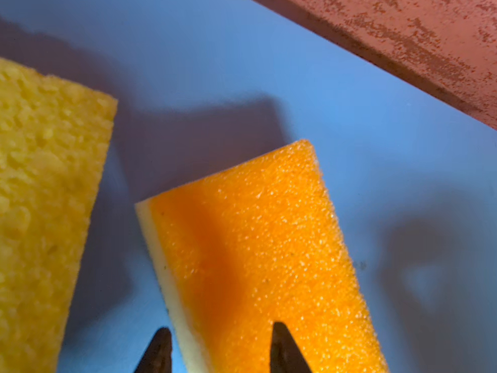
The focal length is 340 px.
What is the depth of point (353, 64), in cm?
19.3
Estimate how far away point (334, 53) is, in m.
0.187
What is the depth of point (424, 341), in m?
0.179
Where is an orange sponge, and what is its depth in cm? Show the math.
Location: (243, 235)
Edge pixels: (182, 353), (360, 292)
Size in the image = sqrt((360 - 182)^2 + (353 - 292)^2) = 188 px
Physical size: about 6.5 cm
Depth = focal length * physical size / size in the image = 340 * 6.5 / 188 = 11.8 cm
